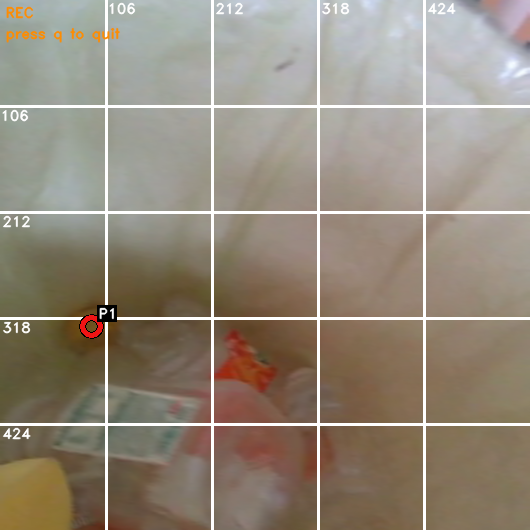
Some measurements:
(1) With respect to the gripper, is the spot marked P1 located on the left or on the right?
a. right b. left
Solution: b.
